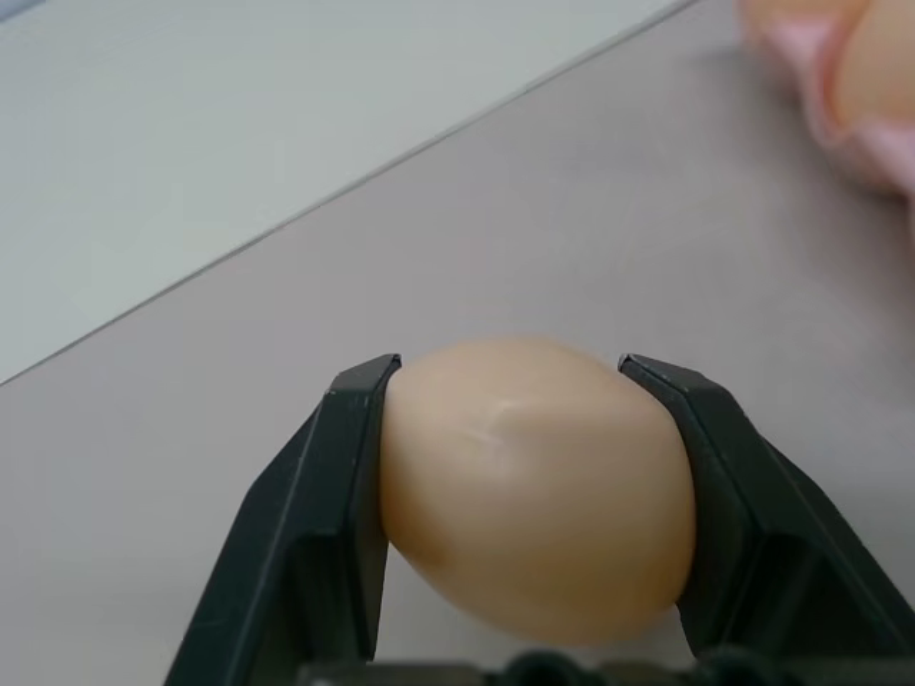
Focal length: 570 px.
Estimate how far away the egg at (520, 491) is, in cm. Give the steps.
Real span ~ 3.9 cm
Endpoints: (381, 491), (692, 491)
Span in pixels = 692 - 381 = 311 px
Distance from the camera = focal length * real span / span in pixels = 570 * 3.9 / 311 = 7.1 cm
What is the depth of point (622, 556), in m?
0.066
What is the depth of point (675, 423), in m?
0.076
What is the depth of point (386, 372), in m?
0.086
